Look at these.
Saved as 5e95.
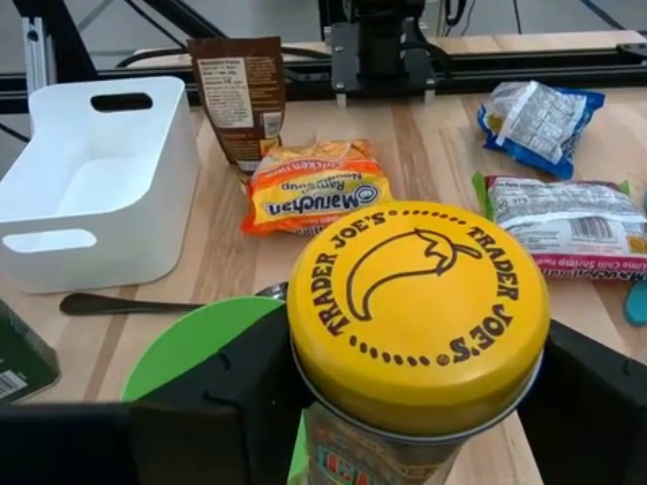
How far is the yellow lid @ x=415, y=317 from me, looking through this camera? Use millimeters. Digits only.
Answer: 74
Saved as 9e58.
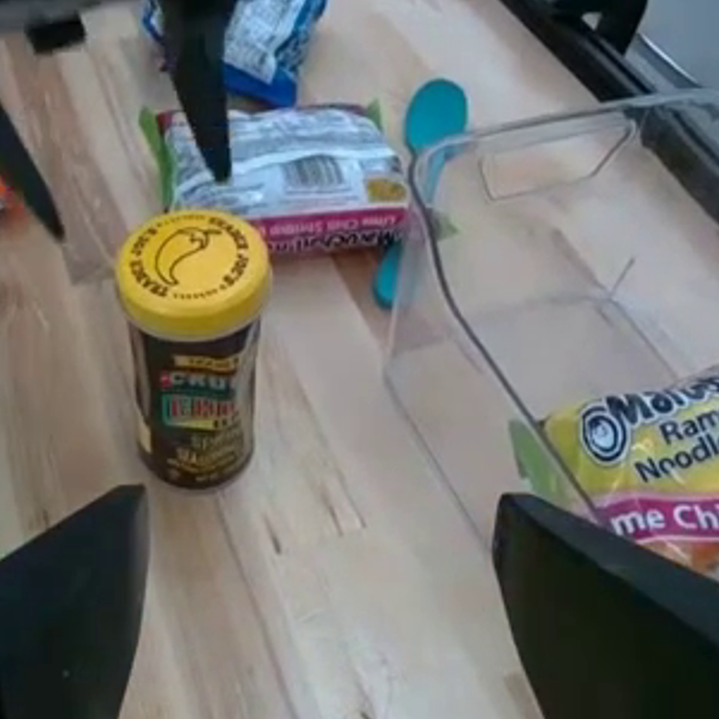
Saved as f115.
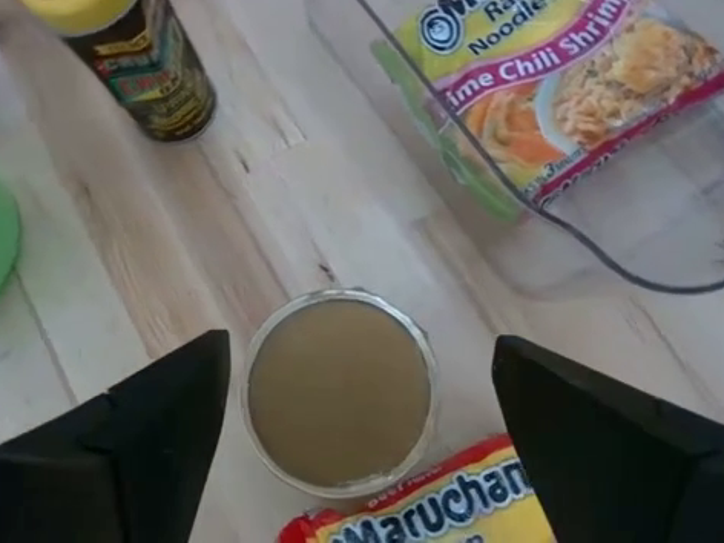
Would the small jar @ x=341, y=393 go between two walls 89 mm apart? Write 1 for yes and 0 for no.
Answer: 1
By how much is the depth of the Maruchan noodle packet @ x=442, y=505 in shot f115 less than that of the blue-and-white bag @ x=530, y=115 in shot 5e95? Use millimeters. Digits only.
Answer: 224
